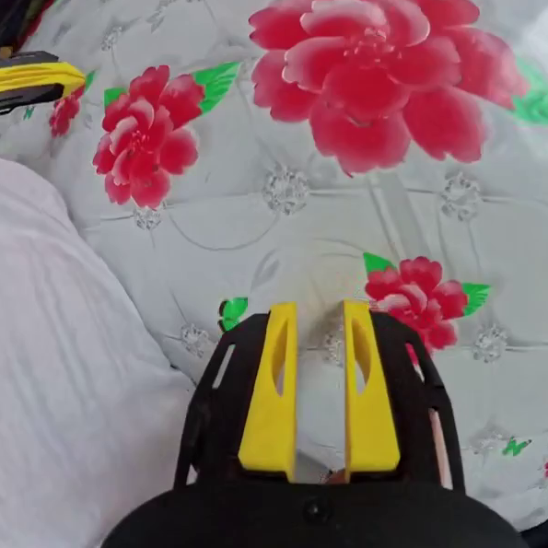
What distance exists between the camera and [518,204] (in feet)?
0.44

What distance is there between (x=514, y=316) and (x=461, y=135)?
14.6 cm

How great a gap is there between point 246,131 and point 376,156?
9.8cm

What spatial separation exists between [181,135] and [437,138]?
0.20m

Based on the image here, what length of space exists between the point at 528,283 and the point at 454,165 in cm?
10.9

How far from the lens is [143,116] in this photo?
8.33 inches

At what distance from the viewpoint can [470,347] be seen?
0.16 m

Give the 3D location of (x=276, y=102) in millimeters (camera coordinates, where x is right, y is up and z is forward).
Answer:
(-1, 130, 176)

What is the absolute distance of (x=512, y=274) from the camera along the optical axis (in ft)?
0.47

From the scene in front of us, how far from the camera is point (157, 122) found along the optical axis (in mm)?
208

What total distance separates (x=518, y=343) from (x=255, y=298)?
0.23 metres

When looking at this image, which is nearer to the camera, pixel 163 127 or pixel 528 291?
pixel 528 291

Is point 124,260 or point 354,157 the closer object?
point 354,157

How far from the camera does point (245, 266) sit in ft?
0.68

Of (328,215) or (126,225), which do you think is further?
(126,225)

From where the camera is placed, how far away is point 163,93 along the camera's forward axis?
201mm

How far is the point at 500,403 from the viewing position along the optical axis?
0.16 metres

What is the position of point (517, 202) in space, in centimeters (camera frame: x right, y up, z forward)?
(17.5, 6.1, 13.5)

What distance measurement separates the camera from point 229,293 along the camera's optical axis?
0.705 ft

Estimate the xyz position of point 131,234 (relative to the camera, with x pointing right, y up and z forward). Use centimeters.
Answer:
(-14.1, 4.2, 23.7)

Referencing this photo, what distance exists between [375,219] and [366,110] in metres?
0.08
